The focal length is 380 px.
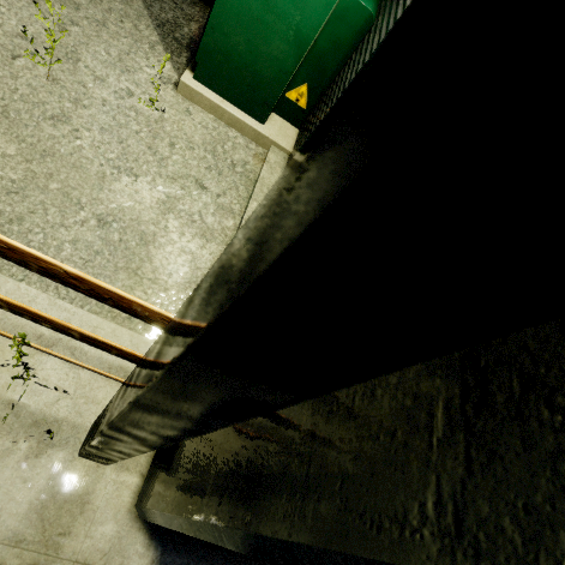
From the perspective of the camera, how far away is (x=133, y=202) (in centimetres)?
305

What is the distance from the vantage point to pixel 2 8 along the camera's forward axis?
3220 mm

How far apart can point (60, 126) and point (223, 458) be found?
2964mm

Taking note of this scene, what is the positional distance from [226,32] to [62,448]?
3430 mm

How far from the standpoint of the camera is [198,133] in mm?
3738

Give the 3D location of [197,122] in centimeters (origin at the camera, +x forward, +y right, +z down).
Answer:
(379, -84, -153)

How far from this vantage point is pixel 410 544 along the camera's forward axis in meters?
0.53

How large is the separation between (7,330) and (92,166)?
1.50m

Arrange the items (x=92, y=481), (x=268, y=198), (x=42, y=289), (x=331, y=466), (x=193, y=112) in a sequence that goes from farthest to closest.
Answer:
(x=193, y=112), (x=42, y=289), (x=92, y=481), (x=331, y=466), (x=268, y=198)

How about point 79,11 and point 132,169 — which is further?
point 79,11

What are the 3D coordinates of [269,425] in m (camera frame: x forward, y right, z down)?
(1.08, -0.04, 0.41)

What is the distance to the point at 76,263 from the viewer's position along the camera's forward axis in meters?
2.60

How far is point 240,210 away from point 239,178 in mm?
382

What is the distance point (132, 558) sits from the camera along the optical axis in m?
1.91

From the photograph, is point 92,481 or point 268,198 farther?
point 92,481

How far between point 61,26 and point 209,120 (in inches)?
57.2

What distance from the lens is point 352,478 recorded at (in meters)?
0.69

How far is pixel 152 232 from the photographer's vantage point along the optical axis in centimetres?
302

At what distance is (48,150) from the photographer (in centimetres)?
287

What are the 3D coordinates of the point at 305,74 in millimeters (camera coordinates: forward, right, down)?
(3848, 203, -1971)

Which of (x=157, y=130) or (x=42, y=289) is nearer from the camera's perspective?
(x=42, y=289)

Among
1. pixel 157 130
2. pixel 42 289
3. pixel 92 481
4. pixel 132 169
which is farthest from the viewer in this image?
pixel 157 130

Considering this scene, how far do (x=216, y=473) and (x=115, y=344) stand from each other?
87cm
